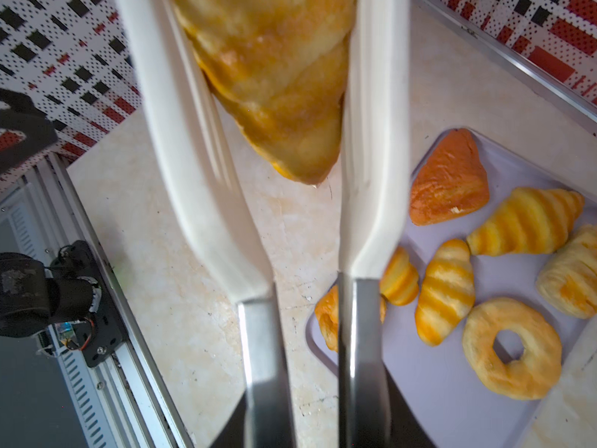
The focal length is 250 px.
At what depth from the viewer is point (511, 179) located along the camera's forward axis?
0.335 meters

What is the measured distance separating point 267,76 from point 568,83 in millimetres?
559

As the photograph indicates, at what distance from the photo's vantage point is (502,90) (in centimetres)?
36.8

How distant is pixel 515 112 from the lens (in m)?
0.356

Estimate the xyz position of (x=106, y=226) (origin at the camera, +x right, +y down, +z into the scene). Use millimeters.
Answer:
(-350, 4, 489)

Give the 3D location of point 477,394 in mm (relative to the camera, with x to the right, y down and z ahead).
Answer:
(220, 196, 296)

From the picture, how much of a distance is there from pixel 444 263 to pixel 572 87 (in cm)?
36.1

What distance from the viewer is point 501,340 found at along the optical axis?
300mm

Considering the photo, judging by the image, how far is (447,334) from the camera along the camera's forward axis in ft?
0.983

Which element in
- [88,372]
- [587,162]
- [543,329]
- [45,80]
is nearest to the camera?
[543,329]

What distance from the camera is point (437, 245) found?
341mm

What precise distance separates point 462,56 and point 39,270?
69.6 cm

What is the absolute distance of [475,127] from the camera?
1.200 ft

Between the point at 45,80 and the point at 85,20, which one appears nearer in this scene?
the point at 85,20

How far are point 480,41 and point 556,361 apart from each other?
46.7cm

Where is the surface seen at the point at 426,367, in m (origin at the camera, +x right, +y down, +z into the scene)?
(0.166, 0.174, 0.315)

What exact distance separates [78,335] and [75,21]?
1.581 feet

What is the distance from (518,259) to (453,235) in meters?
0.084

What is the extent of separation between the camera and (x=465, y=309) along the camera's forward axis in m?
0.292

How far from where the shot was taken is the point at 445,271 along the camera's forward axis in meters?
0.303

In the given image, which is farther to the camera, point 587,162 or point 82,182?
point 82,182

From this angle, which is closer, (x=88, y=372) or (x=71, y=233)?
(x=88, y=372)

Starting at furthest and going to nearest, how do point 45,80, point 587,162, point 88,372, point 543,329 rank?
point 45,80
point 88,372
point 587,162
point 543,329
